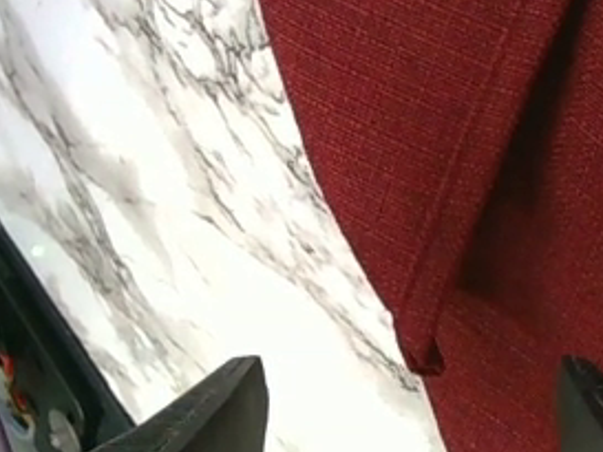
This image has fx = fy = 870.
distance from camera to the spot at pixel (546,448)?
18.3 cm

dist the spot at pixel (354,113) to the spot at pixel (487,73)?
3.1 cm

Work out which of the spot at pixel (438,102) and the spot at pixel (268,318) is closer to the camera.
the spot at pixel (438,102)

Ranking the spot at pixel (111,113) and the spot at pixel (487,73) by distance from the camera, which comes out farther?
the spot at pixel (111,113)

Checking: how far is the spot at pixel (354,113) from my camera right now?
17.8 cm

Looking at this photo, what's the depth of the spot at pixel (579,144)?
15.4 cm

